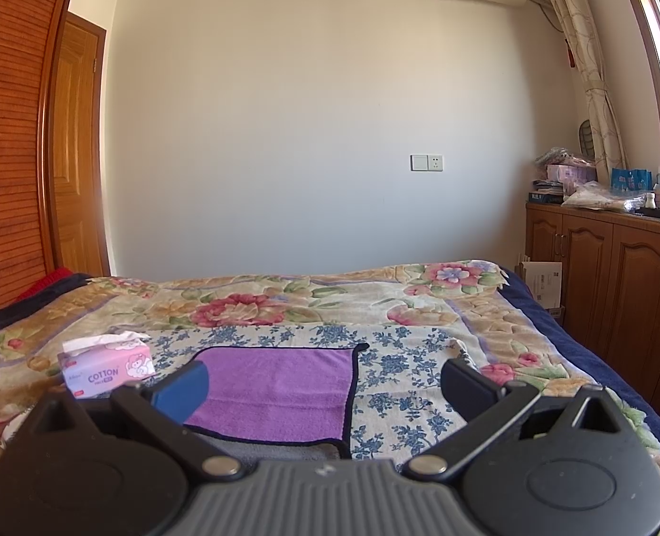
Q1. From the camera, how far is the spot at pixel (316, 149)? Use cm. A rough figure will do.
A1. 175 cm.

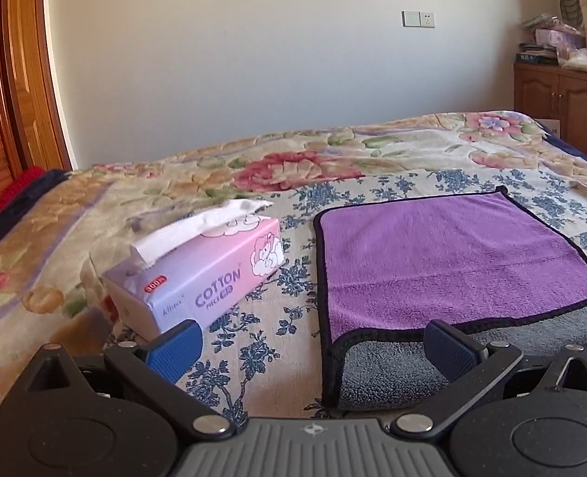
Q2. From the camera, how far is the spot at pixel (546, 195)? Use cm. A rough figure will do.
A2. 43 cm.

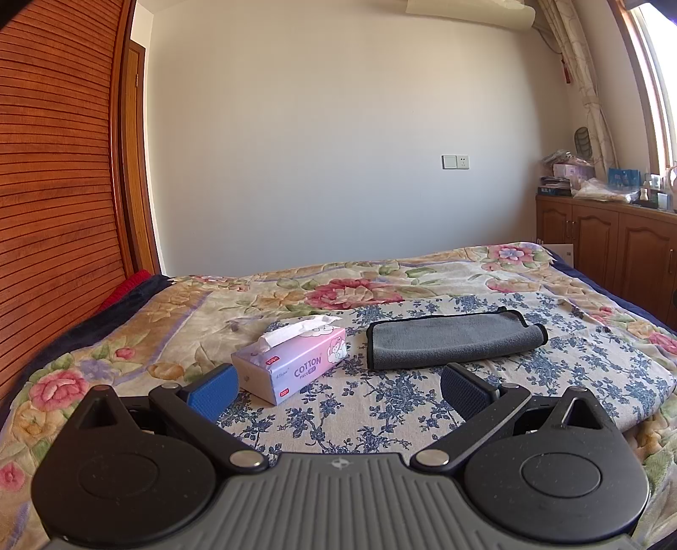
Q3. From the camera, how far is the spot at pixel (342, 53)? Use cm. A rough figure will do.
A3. 147 cm.

